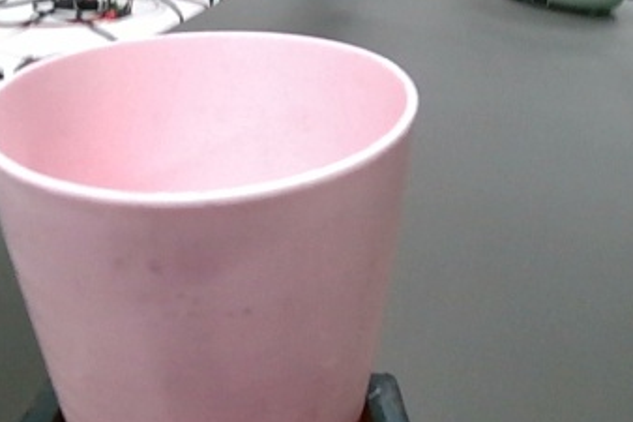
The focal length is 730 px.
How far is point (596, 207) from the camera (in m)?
0.565
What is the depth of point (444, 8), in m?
1.258
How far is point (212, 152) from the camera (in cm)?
14.8
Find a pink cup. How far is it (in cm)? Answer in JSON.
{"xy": [184, 289], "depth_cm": 9.1}
